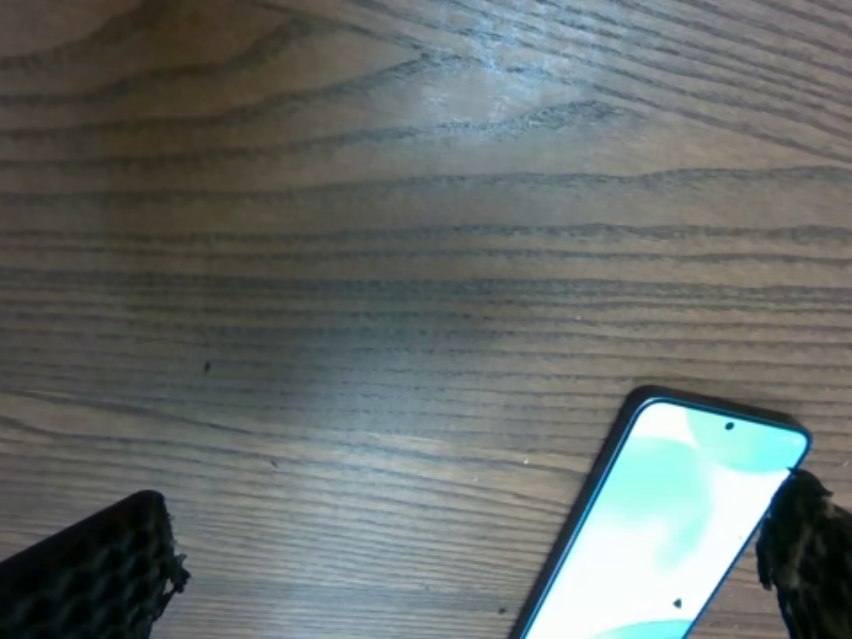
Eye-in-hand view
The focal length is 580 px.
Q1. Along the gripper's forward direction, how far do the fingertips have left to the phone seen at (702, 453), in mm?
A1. Roughly 97 mm ahead of the tips.

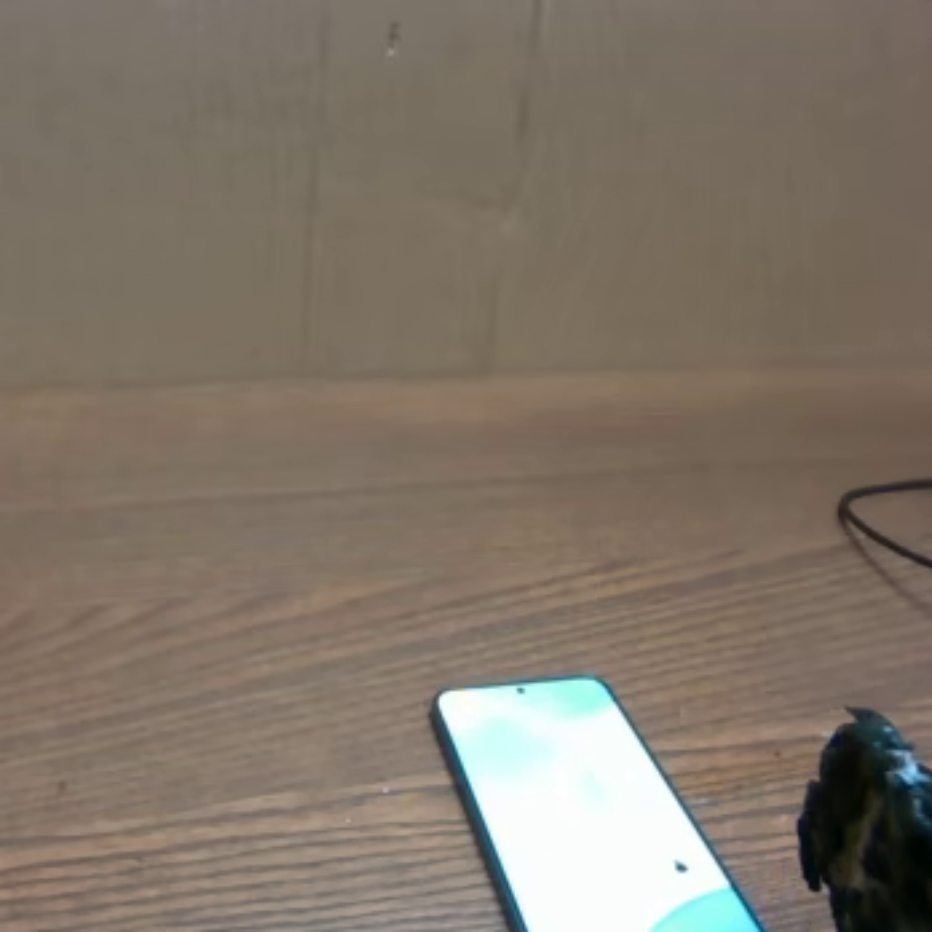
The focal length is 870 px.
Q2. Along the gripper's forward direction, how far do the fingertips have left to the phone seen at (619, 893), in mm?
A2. Roughly 120 mm ahead of the tips.

